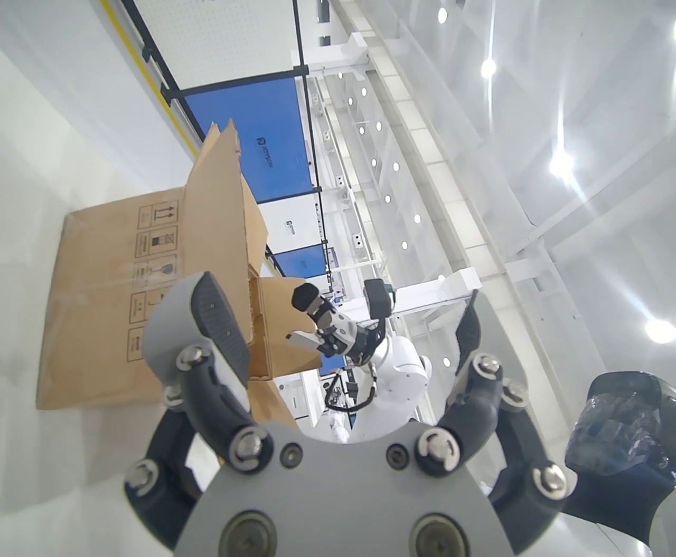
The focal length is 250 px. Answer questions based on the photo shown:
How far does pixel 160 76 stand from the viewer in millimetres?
1833

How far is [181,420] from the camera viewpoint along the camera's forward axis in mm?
79

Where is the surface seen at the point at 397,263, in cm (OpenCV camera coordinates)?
(142.0, -40.1, 675.6)

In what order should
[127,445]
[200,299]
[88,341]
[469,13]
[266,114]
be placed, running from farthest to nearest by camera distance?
[469,13], [266,114], [127,445], [88,341], [200,299]

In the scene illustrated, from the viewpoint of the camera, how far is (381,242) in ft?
22.899

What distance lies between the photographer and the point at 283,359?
0.538m

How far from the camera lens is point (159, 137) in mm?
1734

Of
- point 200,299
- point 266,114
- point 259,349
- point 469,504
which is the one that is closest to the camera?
point 469,504

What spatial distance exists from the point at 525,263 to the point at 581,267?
32.80 inches

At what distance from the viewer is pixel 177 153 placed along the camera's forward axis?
197.2 cm

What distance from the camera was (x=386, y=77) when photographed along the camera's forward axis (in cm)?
583.2

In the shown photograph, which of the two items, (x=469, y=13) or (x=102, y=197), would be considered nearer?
(x=102, y=197)

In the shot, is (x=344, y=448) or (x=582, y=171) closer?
(x=344, y=448)

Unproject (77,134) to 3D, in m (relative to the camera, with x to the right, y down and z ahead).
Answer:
(-0.390, -0.210, 0.336)

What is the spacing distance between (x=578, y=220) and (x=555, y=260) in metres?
0.721

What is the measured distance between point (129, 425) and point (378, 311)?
1.270ft

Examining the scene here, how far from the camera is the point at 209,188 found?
0.840 feet

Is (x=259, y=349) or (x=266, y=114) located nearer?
(x=259, y=349)

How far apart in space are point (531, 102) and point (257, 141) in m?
4.026

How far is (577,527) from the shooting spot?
0.309 m

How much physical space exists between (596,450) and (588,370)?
508.2cm

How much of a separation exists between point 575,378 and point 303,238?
5116 millimetres

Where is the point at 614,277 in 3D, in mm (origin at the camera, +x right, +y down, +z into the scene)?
(3745, -8, 3244)
